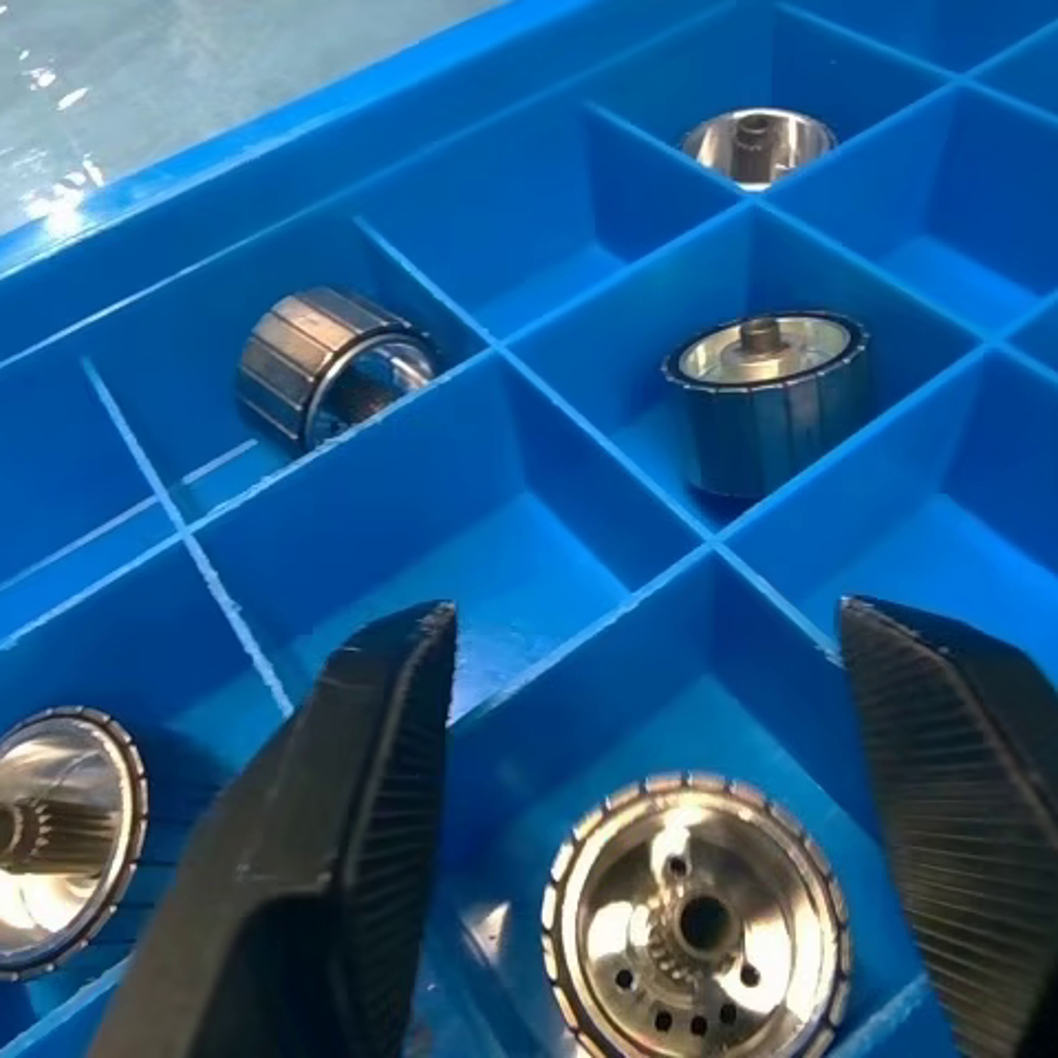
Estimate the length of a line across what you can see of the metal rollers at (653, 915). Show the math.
Physical size ≈ 3.8 cm
Endpoints: (543, 915), (847, 915)
Size in pixels = 847 - 543 = 304 px
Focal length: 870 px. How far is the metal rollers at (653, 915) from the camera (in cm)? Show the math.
Depth = focal length · physical size / size in pixels = 870 · 3.8 / 304 = 10.9 cm
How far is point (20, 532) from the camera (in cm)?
16.1
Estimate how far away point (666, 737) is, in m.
0.142
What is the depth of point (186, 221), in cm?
14.8
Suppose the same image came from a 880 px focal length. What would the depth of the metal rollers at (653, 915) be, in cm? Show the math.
Depth = focal length · physical size / size in pixels = 880 · 3.8 / 304 = 11.0 cm
